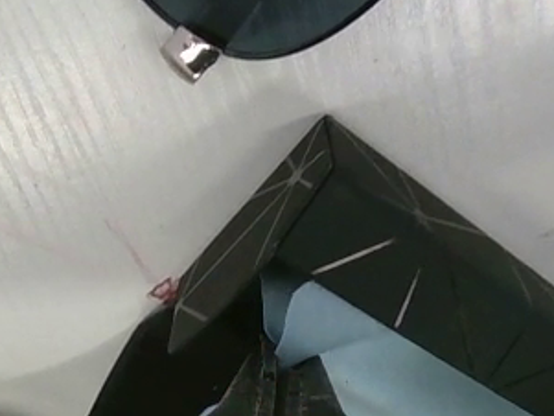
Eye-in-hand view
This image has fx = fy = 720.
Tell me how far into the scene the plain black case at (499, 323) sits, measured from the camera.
14.4 centimeters
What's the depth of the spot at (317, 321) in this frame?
14.2 centimeters
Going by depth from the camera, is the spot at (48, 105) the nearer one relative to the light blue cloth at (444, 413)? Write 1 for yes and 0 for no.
1
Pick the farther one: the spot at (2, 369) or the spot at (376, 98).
The spot at (2, 369)
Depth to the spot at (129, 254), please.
16.6 centimeters
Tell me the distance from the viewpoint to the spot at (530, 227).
16.5 centimeters
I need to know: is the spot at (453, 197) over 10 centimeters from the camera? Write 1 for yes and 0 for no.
1
